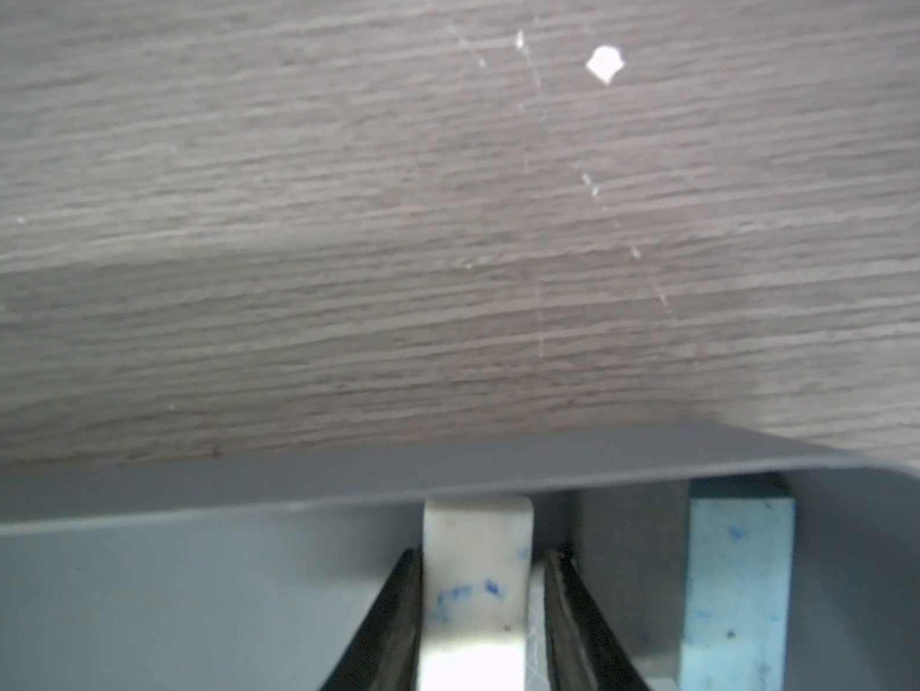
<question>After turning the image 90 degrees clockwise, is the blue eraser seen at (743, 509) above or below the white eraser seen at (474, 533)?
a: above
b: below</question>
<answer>b</answer>
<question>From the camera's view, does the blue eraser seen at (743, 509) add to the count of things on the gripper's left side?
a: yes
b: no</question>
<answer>b</answer>
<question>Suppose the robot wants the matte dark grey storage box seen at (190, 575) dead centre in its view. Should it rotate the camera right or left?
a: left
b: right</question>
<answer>a</answer>
